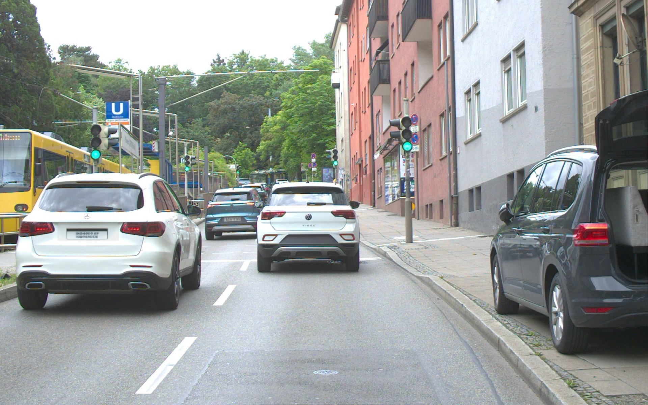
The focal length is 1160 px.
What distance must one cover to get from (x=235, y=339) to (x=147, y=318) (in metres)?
2.14

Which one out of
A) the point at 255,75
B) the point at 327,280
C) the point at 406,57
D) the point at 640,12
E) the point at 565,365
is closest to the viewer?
the point at 565,365

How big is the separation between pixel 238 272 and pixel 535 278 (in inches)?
432

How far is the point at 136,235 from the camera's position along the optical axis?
12.4 meters

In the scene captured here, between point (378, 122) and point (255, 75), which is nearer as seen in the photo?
point (255, 75)

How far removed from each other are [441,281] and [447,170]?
19.8 meters

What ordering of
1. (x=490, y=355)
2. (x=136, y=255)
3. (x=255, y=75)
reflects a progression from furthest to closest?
(x=255, y=75), (x=136, y=255), (x=490, y=355)

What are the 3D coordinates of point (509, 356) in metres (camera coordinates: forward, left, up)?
(10.21, -1.65, -1.39)

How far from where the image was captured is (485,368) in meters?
9.76

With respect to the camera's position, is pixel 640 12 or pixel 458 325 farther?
pixel 640 12

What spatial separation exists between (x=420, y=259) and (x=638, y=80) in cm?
675

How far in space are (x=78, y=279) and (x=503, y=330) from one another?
4523mm

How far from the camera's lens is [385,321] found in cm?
1303

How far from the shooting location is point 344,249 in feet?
61.5

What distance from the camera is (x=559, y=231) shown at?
915cm

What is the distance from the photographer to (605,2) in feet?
58.7

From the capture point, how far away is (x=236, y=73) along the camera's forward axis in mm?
42240

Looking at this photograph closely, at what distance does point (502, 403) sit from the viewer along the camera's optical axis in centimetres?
829

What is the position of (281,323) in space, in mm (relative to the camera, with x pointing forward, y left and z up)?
(12748, 445, -1367)

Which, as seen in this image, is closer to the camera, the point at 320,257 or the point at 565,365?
the point at 565,365

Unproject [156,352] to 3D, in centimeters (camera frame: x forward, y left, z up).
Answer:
(1067, 152, -141)

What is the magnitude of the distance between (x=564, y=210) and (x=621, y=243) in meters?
0.80

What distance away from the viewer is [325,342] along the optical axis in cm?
1137
